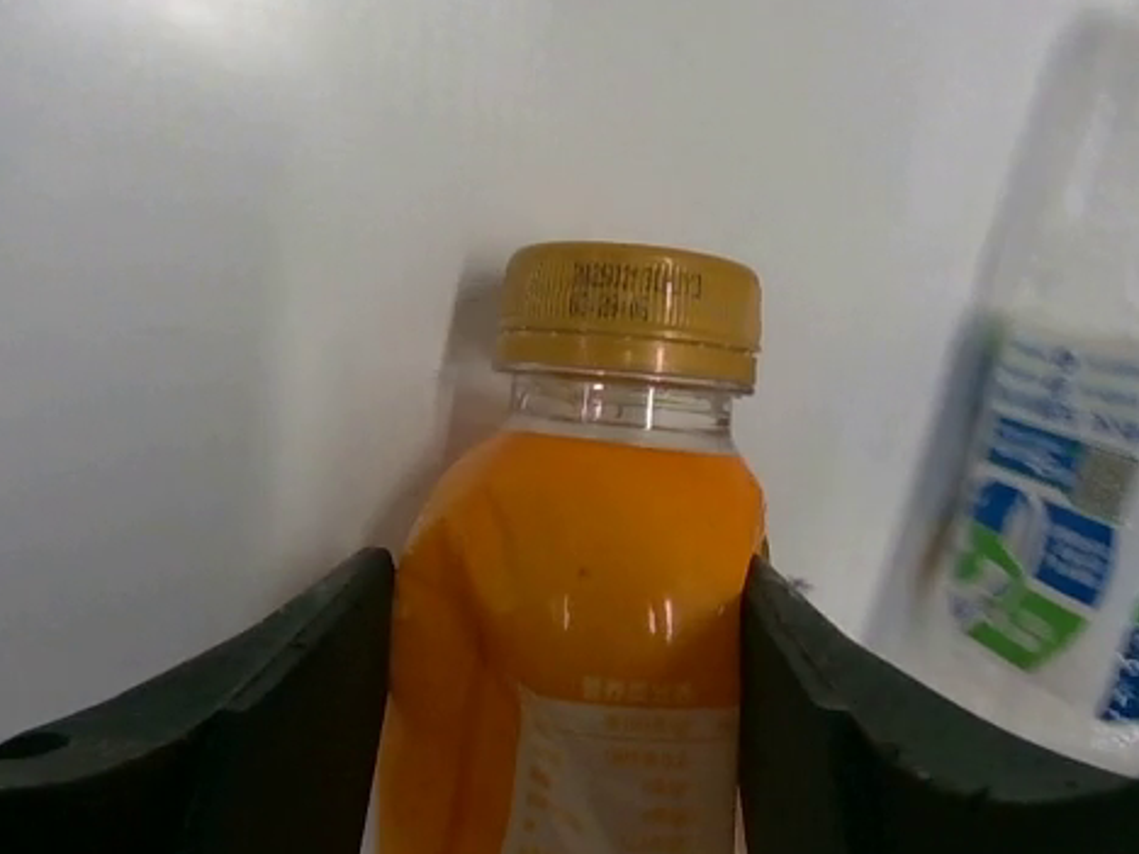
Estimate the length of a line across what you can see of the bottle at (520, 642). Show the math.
Physical size ≈ 4.8 cm
Edges: (393, 642), (738, 642)
Size in the image = 738 − 393 = 345 px
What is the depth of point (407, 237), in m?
0.155
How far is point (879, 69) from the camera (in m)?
0.183
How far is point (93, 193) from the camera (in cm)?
13.4
